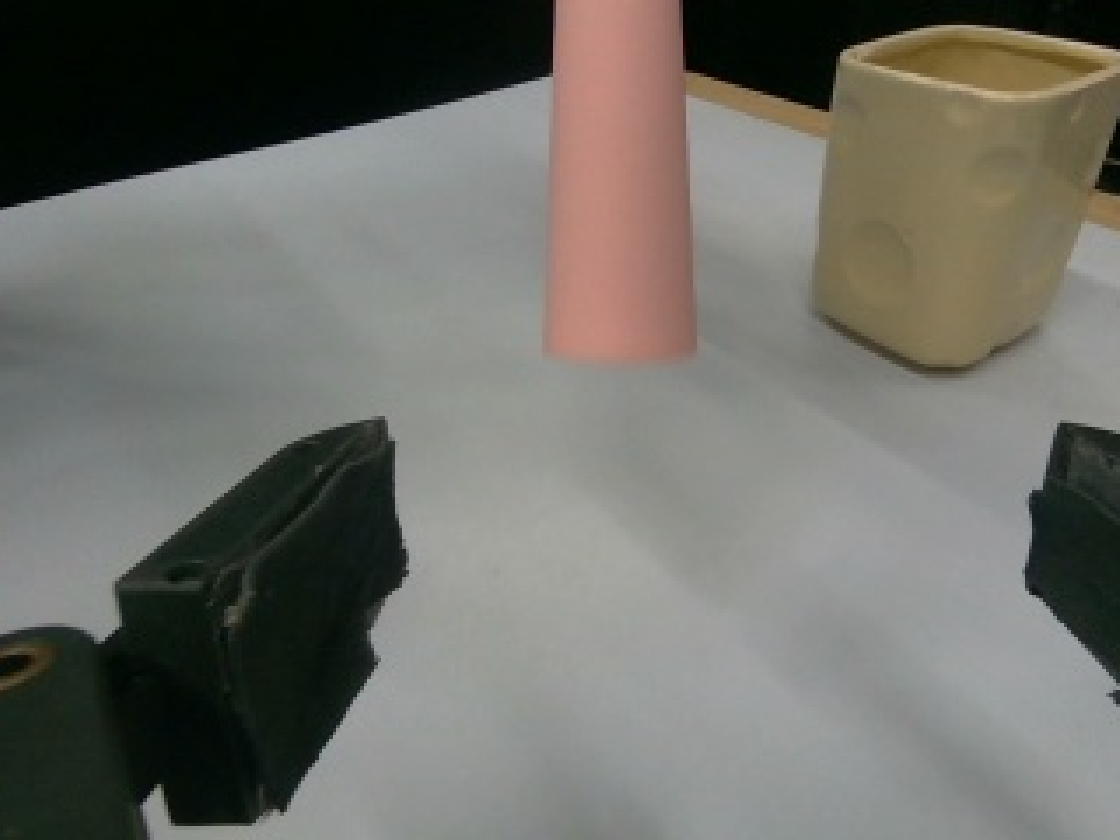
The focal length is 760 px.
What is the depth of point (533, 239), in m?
0.414
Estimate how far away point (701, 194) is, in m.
0.452
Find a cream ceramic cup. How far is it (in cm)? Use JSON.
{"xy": [974, 106], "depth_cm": 23.8}
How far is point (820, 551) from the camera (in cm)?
23.6
